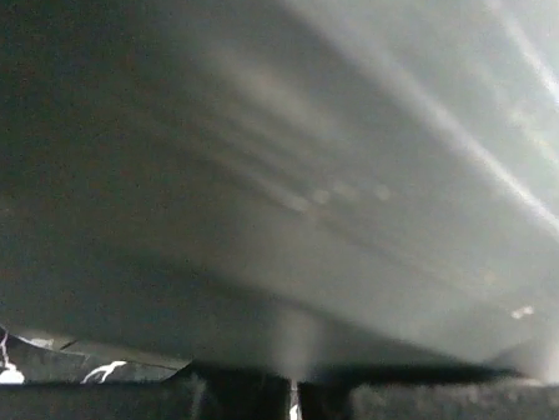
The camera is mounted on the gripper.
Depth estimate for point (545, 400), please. Point (545, 400) sits about 3.2 cm away.
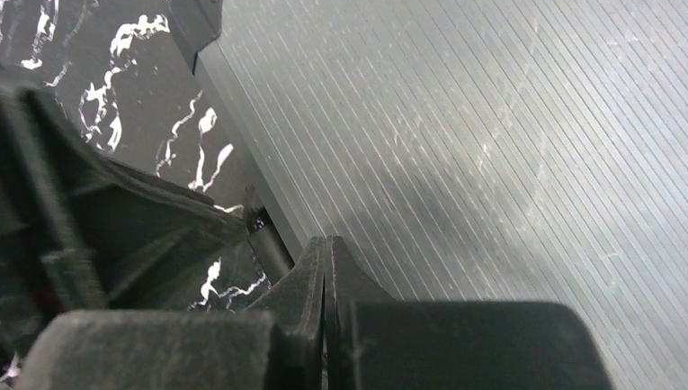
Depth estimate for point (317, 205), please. Point (317, 205) sits about 15.6 cm away.
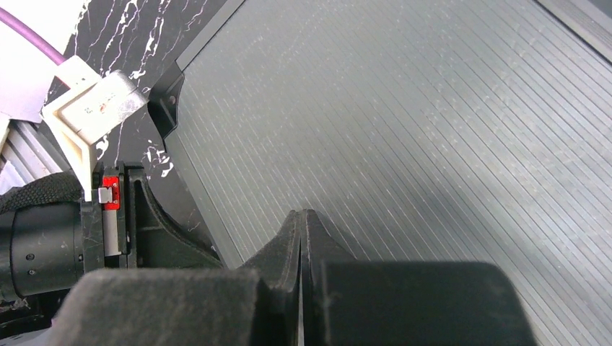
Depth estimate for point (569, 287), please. Point (569, 287) sits about 10.6 cm away.
